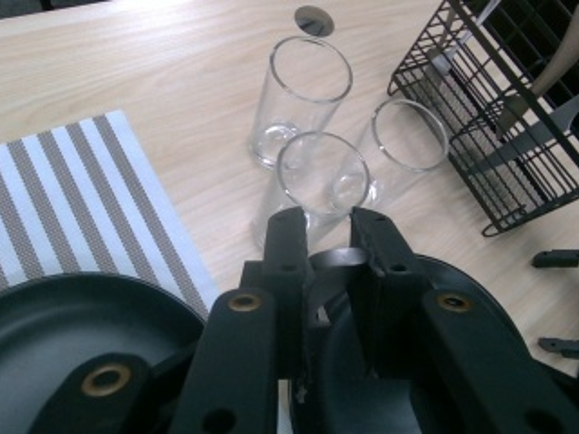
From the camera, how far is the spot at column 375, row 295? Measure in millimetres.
83 millimetres

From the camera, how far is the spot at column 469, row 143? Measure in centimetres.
42.9 centimetres

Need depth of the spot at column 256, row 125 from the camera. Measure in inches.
13.3 inches

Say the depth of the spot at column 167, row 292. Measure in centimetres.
27.8 centimetres

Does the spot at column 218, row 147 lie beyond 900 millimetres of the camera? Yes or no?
no

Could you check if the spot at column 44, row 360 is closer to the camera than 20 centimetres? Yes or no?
no

